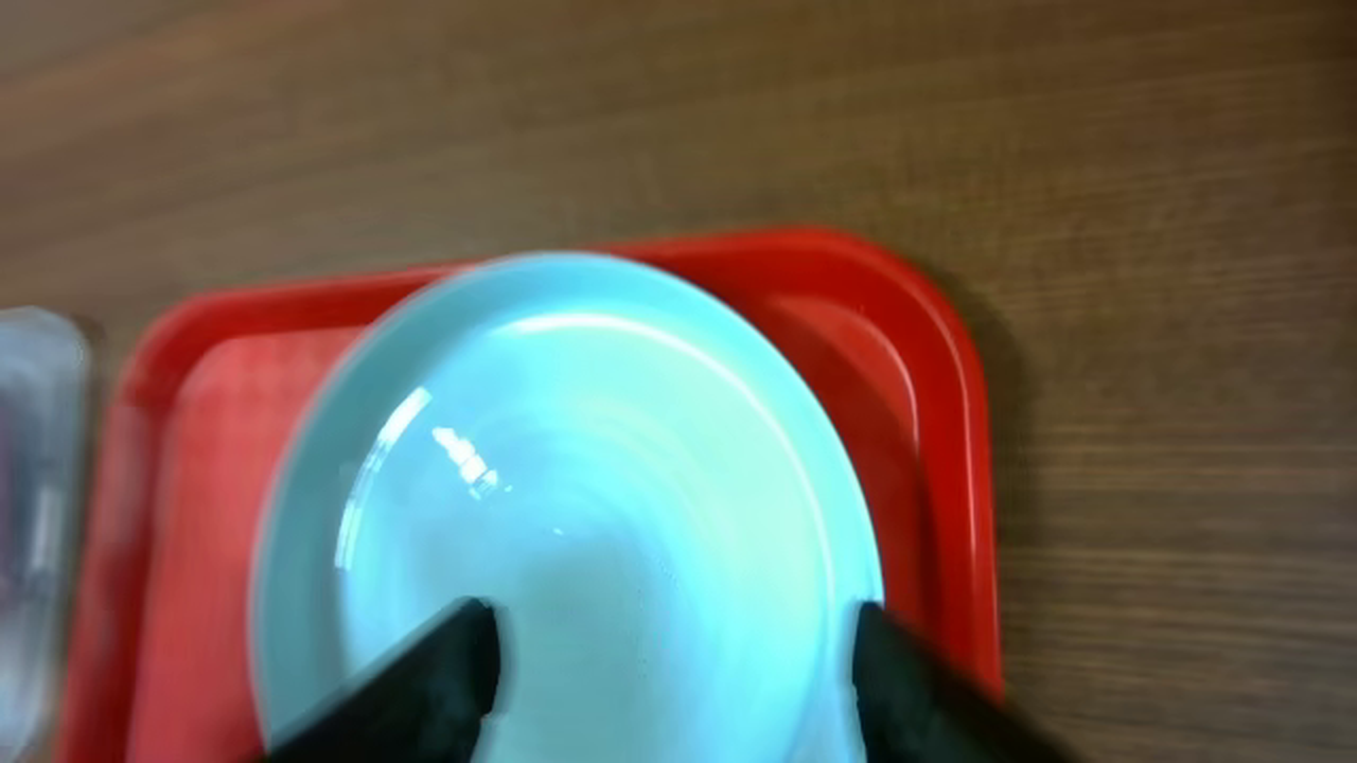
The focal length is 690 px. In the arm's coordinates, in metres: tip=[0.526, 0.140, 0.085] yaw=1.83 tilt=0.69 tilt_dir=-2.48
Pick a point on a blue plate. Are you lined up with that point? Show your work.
Blue plate: pixel (567, 458)
Going straight down, the gripper lands at: (776, 581)
Error right in the picture ≈ -0.062 m
Error up in the picture ≈ 0.033 m
Picture right, in the arm's axes = (cos(yaw), sin(yaw)) = (cos(1.83), sin(1.83)) = (-0.256, 0.967)
Picture up, in the arm's axes = (-sin(yaw), cos(yaw)) = (-0.967, -0.256)
Move = error right · picture right + error up · picture up = -0.062 · (-0.256, 0.967) + 0.033 · (-0.967, -0.256) = (-0.016, -0.068) m
New position = tip + move = (0.526, 0.140) + (-0.016, -0.068) = (0.510, 0.072) m
Length of the move = √((-0.016)² + (-0.068)²) = 0.070 m
Lined up (within 0.02 m)? 0.070 ≥ 0.02, so no
